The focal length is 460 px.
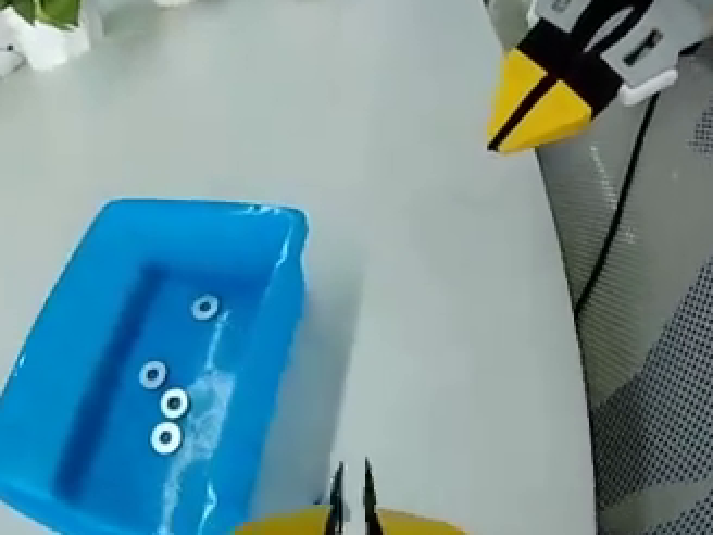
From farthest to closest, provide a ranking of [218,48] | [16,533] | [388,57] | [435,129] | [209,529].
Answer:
[218,48]
[388,57]
[435,129]
[16,533]
[209,529]

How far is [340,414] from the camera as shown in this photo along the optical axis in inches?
8.16

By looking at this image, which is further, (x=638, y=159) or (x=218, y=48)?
(x=218, y=48)

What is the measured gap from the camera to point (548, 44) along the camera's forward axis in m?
0.18

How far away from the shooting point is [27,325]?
24.6cm

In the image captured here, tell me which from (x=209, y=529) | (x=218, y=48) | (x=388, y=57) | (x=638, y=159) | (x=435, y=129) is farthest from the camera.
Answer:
(x=218, y=48)

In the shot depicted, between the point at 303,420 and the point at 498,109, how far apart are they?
17.1 centimetres

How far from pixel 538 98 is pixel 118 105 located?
0.41m

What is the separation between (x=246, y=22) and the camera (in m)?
0.52

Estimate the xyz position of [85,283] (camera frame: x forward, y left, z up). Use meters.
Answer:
(0.211, 0.143, -0.007)

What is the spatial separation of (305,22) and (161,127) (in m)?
0.25

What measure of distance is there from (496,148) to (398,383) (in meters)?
0.12

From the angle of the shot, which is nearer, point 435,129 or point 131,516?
point 131,516

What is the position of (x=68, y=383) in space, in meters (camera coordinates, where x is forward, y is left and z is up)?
(0.195, 0.148, -0.058)

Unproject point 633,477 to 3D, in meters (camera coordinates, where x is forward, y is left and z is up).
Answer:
(0.183, -0.141, -0.105)

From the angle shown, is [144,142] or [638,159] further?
[144,142]

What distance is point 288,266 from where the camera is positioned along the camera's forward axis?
0.20 metres

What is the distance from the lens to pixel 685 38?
5.70 inches

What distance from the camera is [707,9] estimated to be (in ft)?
0.44

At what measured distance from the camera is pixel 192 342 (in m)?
0.23

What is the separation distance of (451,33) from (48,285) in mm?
472

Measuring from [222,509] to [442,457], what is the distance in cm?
9.9

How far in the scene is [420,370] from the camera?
22.0cm
